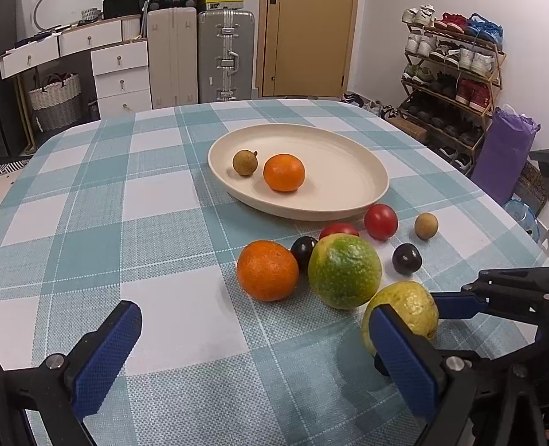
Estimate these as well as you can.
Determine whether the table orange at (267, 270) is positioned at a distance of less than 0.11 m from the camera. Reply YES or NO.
NO
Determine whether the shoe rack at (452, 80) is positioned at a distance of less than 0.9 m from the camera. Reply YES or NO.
NO
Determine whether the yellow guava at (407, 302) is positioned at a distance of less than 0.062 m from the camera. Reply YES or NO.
NO
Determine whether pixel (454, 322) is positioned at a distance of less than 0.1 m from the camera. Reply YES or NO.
NO
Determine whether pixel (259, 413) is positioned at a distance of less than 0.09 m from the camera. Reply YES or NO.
NO
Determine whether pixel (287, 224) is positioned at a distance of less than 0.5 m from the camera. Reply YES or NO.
YES
